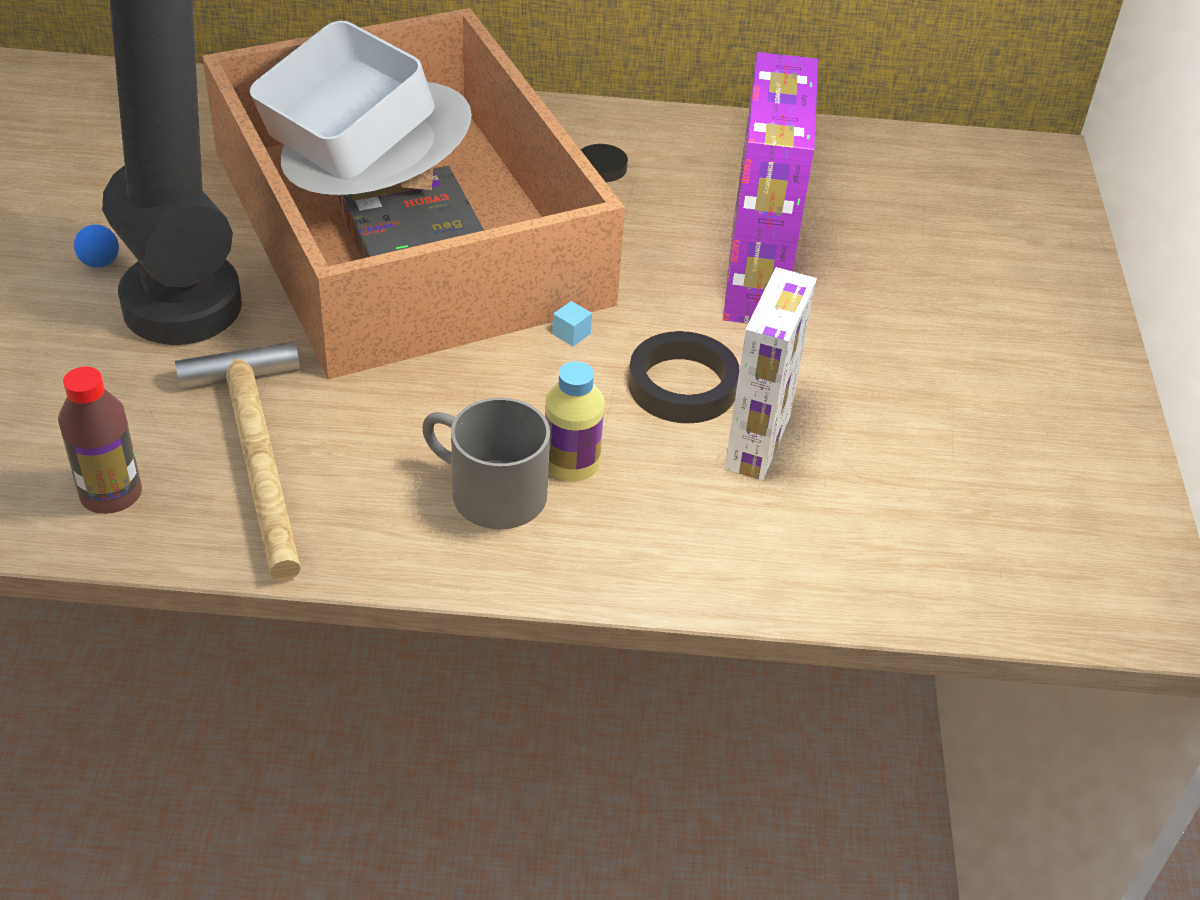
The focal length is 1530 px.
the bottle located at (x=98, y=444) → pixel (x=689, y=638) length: 0.51 metres
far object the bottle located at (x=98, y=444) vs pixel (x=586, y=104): pixel (x=586, y=104)
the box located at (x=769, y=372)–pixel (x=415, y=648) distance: 1.20 metres
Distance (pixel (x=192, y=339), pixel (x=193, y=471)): 0.17 metres
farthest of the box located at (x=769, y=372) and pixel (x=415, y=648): pixel (x=415, y=648)
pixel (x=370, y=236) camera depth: 1.54 metres
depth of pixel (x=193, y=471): 1.34 metres
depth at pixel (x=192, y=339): 1.45 metres
